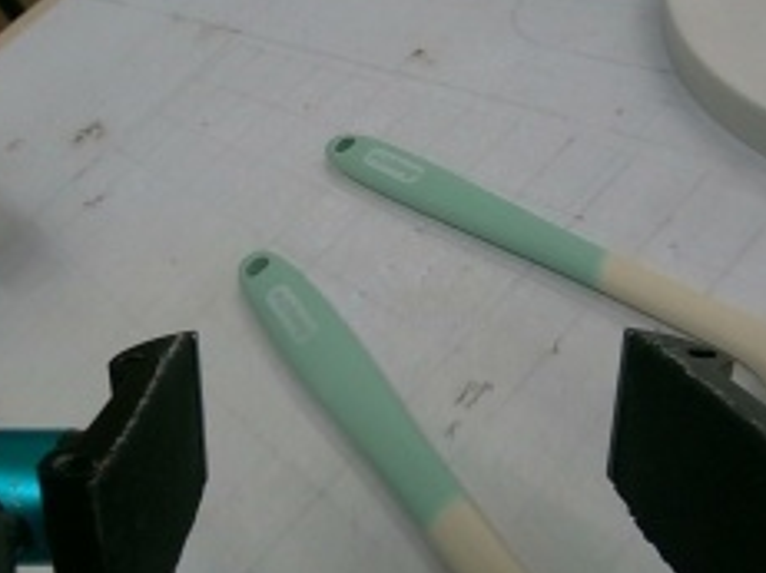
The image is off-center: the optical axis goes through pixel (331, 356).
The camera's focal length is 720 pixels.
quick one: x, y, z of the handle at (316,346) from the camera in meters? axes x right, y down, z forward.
(-0.004, -0.002, 0.190)
